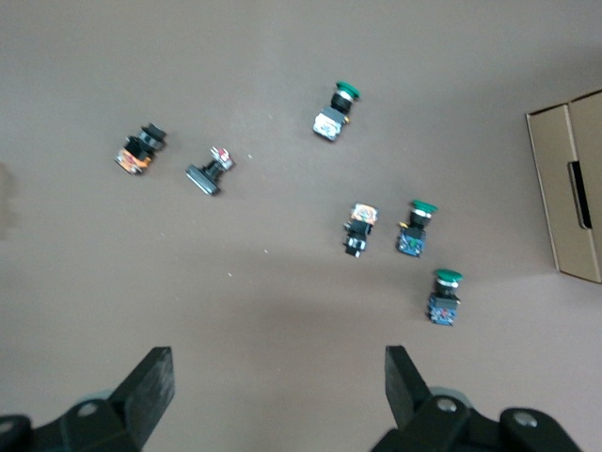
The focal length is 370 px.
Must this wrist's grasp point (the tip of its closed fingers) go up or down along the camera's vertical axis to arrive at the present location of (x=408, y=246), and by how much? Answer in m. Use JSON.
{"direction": "up", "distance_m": 0.032}

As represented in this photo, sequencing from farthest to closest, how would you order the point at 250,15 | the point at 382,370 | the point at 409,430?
the point at 382,370 > the point at 250,15 > the point at 409,430

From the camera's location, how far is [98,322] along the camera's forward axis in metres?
0.585

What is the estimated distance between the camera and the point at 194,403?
0.591m

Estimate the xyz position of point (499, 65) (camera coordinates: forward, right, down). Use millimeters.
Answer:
(520, 282, -233)

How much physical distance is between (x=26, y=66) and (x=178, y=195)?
0.302 meters

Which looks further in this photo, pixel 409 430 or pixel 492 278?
pixel 492 278

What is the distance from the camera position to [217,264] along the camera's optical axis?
566 mm

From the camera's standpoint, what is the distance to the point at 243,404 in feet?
1.925

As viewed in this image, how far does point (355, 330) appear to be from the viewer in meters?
0.566

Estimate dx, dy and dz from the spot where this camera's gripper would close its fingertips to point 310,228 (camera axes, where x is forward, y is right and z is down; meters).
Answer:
(0.391, 0.022, -0.058)

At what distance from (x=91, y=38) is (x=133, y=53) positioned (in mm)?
67

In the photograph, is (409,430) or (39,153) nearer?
(409,430)

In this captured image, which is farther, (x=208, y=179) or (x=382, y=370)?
(x=382, y=370)

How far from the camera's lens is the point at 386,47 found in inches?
20.65

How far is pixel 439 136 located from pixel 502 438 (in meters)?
0.498

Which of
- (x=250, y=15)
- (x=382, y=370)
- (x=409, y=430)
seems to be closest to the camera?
(x=409, y=430)

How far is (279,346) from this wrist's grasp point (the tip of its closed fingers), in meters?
0.431

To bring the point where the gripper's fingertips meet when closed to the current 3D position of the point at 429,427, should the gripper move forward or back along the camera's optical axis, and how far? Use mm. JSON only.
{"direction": "back", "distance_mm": 68}

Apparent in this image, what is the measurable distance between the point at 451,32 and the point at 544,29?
0.129 meters

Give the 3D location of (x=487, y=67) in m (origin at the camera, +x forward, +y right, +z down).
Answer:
(0.521, 0.266, -0.231)

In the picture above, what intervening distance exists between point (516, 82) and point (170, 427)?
760 mm

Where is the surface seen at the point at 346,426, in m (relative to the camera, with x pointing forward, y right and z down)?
(0.582, 0.070, 0.319)

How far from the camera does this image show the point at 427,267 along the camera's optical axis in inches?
21.73

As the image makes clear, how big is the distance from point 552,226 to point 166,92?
1.991 feet

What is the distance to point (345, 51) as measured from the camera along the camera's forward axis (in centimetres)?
52.8

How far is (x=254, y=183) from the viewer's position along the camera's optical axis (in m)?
0.552
